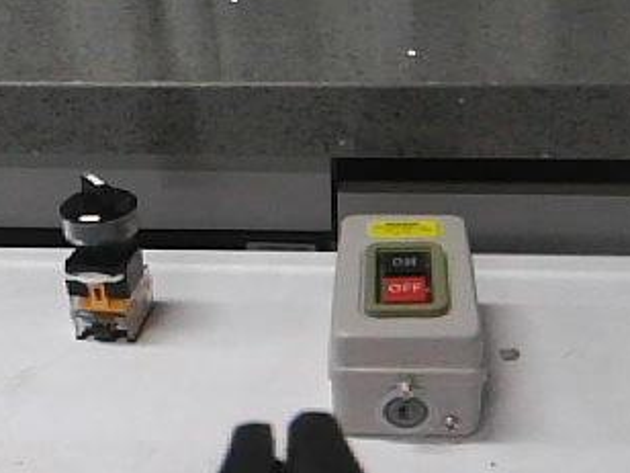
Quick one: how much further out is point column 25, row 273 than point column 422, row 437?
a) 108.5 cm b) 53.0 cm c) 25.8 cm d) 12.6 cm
d)

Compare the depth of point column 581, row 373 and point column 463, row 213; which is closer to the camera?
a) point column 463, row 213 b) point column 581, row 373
b)

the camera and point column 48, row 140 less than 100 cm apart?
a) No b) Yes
b)

